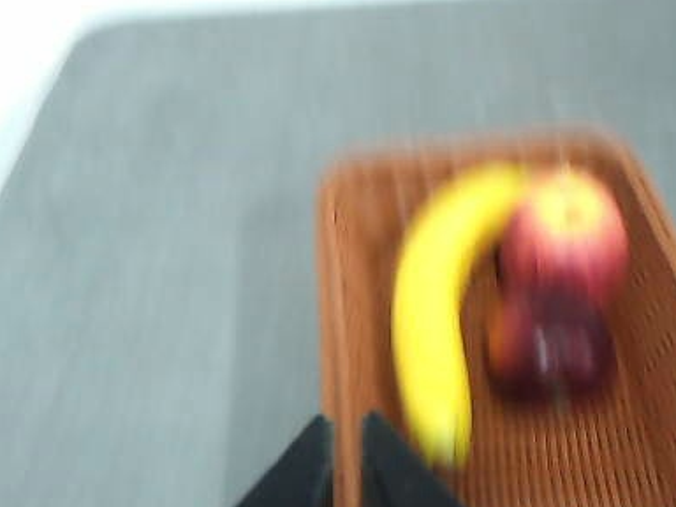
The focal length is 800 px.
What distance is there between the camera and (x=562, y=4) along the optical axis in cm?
73.1

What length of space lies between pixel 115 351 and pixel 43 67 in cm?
43.1

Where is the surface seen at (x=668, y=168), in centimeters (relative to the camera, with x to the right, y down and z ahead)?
(23.3, -6.0, 56.2)

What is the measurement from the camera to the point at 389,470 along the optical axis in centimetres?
10.1

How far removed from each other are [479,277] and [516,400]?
4.26 inches

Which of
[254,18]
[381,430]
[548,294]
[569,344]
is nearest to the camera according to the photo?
[381,430]

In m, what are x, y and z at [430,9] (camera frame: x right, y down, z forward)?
(0.087, -0.229, 0.748)

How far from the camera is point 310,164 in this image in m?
0.601

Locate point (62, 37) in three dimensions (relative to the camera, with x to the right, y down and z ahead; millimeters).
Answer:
(-268, -210, 782)

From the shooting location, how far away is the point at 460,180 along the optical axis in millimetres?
491

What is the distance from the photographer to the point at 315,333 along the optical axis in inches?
18.90

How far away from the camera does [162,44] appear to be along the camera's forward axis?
0.745 meters

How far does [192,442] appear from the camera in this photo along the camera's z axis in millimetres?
435

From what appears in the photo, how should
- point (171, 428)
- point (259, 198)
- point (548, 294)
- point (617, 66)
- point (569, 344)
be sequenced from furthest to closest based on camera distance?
point (617, 66)
point (259, 198)
point (171, 428)
point (548, 294)
point (569, 344)

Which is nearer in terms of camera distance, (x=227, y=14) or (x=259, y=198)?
(x=259, y=198)

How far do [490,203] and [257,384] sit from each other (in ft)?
0.561

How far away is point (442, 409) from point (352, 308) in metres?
0.079

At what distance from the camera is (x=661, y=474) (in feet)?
1.268

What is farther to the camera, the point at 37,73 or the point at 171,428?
the point at 37,73

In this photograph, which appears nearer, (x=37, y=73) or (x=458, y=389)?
(x=458, y=389)

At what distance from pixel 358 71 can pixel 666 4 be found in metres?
0.287

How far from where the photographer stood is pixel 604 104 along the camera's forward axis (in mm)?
621

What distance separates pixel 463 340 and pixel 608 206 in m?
0.108
